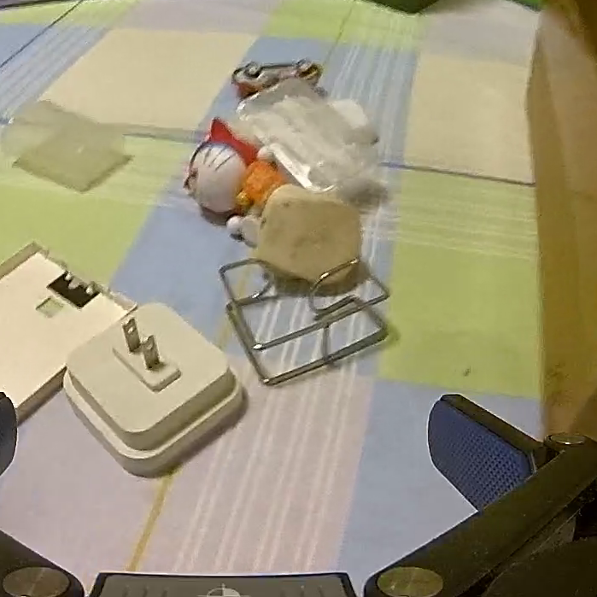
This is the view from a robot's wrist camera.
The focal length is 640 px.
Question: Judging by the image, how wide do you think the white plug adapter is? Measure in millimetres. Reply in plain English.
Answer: The white plug adapter is roughly 62 mm across.

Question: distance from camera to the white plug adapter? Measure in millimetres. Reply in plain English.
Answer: The camera is separated from the white plug adapter by 253 mm.

